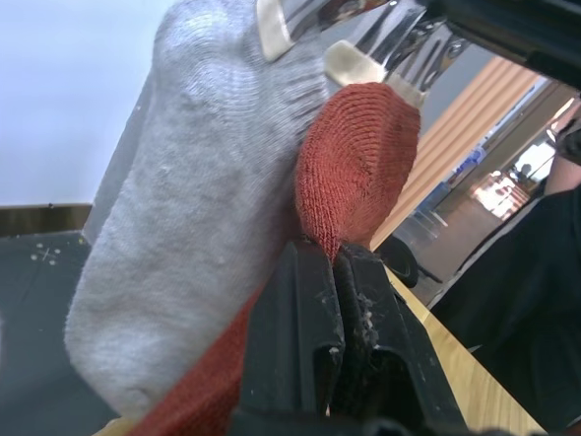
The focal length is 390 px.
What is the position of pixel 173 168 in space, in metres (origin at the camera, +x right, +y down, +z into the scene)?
(-0.034, -0.015, 0.114)

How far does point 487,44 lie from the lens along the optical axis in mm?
101

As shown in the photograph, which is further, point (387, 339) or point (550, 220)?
point (550, 220)

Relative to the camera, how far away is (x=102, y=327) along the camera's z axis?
128 mm

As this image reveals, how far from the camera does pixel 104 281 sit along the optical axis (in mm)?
130

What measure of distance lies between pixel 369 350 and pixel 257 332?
1.9 centimetres

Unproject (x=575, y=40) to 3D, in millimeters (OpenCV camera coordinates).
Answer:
(62, -39, 85)

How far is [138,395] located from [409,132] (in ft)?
0.392

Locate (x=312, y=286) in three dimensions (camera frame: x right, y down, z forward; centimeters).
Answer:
(0.4, 1.2, 7.1)

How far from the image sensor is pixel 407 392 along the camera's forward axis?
0.061 metres

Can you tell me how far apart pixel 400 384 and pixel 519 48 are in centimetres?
8.4

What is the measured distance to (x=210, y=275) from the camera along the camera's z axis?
0.407 ft

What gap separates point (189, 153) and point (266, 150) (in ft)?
0.073

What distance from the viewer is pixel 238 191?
11.2 cm

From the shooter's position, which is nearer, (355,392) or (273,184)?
(355,392)

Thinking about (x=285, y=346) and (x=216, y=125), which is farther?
(x=216, y=125)

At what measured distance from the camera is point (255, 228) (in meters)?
0.116

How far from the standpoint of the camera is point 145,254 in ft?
0.408

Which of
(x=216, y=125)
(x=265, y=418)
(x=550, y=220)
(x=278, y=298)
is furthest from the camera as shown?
(x=550, y=220)

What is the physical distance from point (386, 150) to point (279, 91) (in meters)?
0.034

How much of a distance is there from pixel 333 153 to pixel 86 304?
0.327ft

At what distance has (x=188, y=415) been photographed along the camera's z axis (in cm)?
8.0

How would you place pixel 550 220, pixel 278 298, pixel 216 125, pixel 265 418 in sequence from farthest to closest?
pixel 550 220 > pixel 216 125 > pixel 278 298 > pixel 265 418
